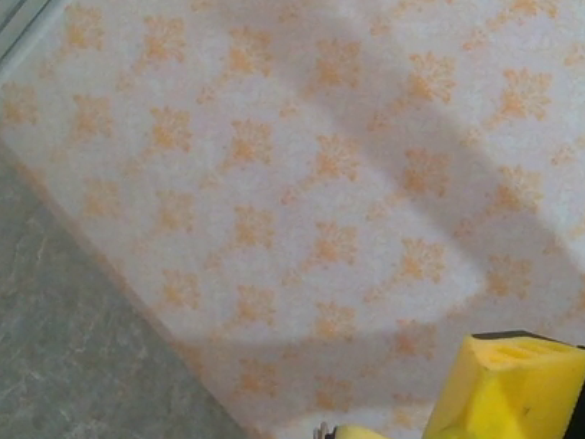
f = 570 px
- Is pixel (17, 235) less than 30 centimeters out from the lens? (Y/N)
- N
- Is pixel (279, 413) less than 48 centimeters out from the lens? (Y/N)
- N
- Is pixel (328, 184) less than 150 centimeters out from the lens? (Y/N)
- Y
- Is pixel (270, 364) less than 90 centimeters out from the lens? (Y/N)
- Y
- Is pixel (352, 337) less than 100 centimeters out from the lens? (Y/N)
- Y
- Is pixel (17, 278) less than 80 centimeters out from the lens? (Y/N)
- Y
